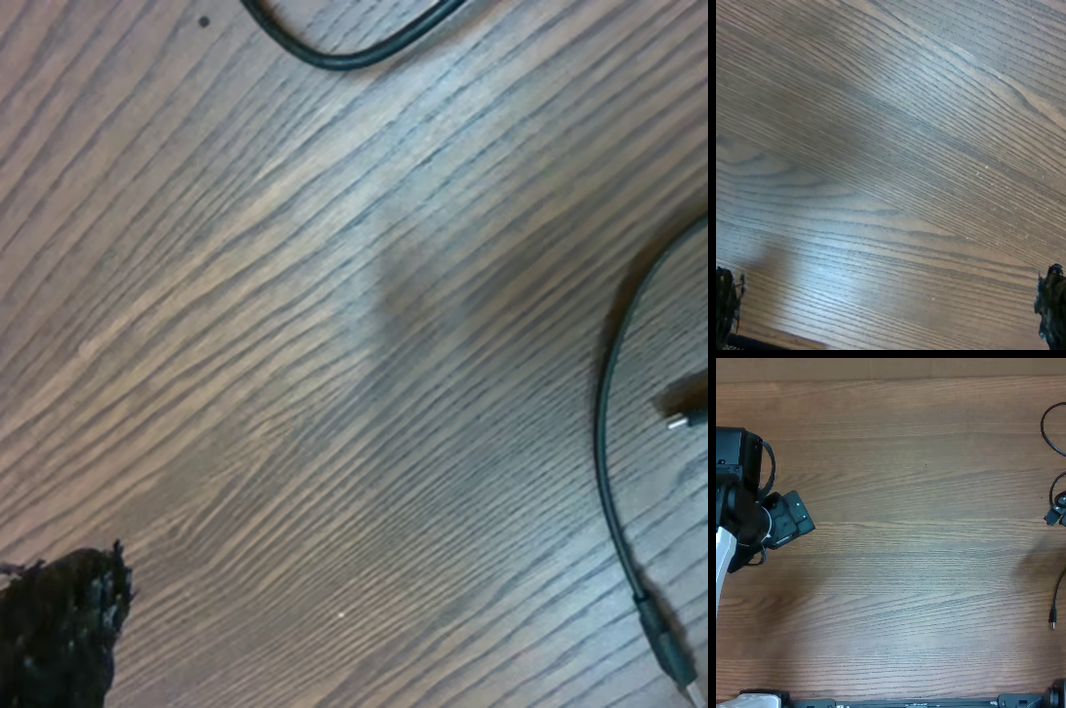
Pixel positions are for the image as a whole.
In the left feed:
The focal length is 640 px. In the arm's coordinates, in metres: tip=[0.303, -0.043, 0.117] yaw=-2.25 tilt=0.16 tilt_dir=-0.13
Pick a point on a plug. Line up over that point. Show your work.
Plug: at (666, 639)
Going straight down, the gripper lands at: (476, 348)
Gap right in the picture ≈ 0.069 m
Gap up in the picture ≈ -0.103 m
Picture right, in the arm's axes = (cos(yaw), sin(yaw)) = (cos(-2.25), sin(-2.25)) = (-0.628, -0.778)
Picture up, in the arm's axes = (-sin(yaw), cos(yaw)) = (0.778, -0.628)
Move = gap right × picture right + gap up × picture up = 0.069 × (-0.628, -0.778) + (-0.103) × (0.778, -0.628) = (-0.123, 0.011) m
Goal = tip + move = (0.303, -0.043) + (-0.123, 0.011) = (0.180, -0.032) m
Length of the move = √((-0.123)² + 0.011²) = 0.123 m
Lined up already (within 0.02 m)? 0.123 ≥ 0.02, so no
